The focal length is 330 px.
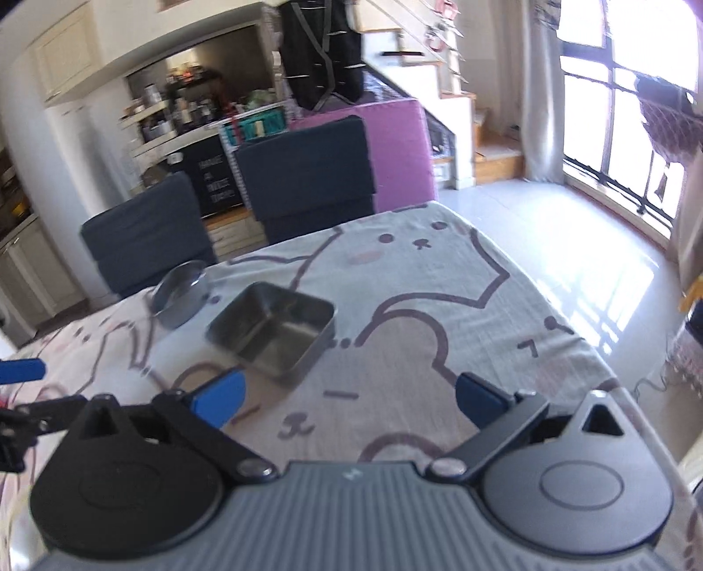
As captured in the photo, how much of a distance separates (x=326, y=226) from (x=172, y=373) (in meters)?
0.757

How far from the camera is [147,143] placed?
158.0 centimetres

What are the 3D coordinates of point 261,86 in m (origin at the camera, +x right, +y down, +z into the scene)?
(-0.619, -1.467, 1.863)

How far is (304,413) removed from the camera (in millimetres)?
307

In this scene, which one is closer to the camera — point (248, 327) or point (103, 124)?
point (248, 327)

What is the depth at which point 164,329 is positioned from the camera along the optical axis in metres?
0.444

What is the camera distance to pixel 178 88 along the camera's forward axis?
4.903 feet

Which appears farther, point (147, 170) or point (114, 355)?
point (147, 170)

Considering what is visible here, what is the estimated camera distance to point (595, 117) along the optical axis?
1.668 meters

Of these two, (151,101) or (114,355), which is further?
(151,101)

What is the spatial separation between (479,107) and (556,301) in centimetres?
194.3

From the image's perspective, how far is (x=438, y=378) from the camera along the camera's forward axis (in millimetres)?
309

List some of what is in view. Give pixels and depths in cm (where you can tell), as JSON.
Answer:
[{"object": "round bowl", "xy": [180, 291]}, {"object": "rectangular dish", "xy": [273, 331], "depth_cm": 40.1}]

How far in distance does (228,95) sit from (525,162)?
7.412 ft

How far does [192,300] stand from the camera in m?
0.437

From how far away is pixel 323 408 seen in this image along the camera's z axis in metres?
0.309

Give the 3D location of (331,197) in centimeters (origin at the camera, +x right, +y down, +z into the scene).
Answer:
(-6.1, -30.7, 96.8)

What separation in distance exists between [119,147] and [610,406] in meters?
2.783
